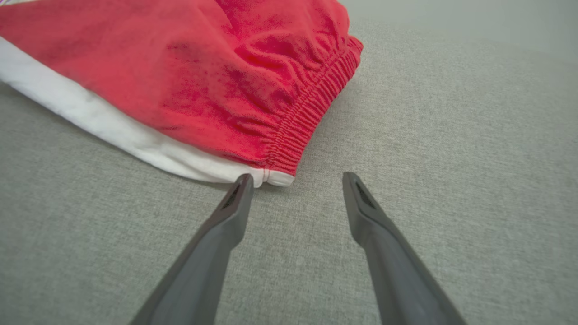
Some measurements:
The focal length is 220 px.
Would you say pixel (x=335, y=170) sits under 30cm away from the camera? yes
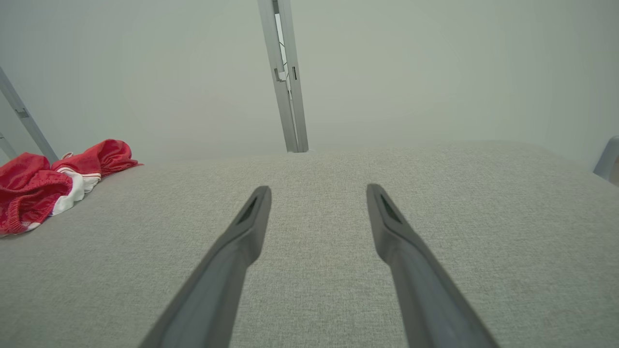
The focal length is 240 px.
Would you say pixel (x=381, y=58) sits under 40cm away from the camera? no
